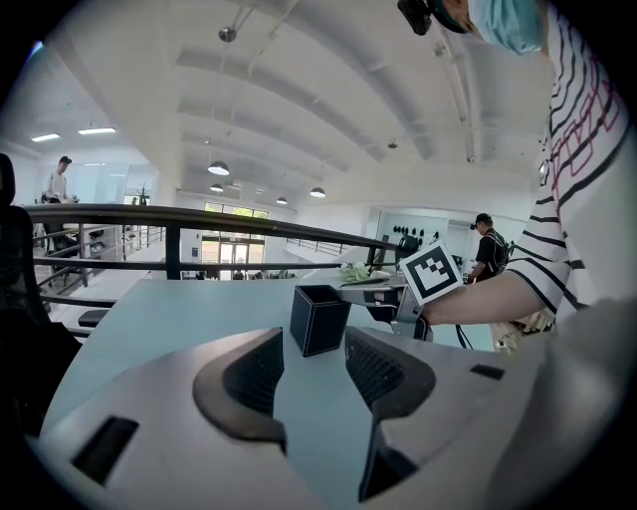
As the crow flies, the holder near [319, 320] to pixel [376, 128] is 461 centimetres.
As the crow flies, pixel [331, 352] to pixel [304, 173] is 642 centimetres.
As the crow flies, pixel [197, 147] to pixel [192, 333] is 621 centimetres.
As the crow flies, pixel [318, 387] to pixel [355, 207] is 607 centimetres.
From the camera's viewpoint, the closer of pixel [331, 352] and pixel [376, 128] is pixel [331, 352].
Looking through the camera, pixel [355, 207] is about 570 centimetres away.
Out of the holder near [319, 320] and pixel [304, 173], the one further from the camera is pixel [304, 173].
